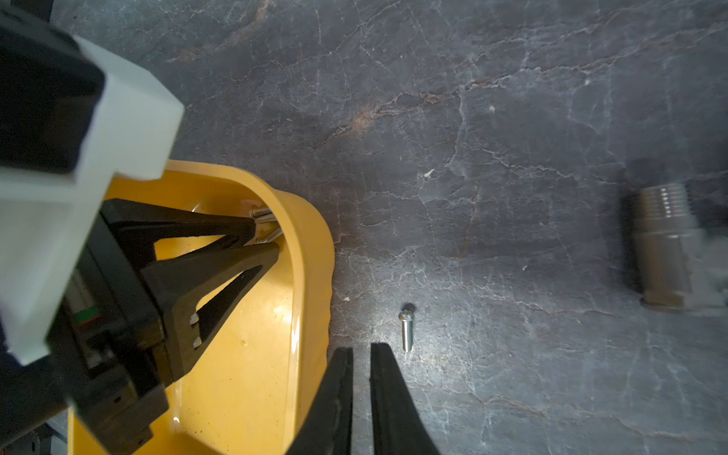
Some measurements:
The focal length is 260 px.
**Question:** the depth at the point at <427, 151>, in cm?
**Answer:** About 16.2 cm

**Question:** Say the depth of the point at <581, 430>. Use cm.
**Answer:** About 14.7 cm

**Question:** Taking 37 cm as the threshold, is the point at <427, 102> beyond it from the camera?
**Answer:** No

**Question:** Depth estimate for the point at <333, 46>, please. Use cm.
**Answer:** About 17.5 cm

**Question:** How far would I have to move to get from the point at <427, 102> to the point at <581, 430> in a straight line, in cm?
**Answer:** About 19.3 cm

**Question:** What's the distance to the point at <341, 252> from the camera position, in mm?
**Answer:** About 182 mm

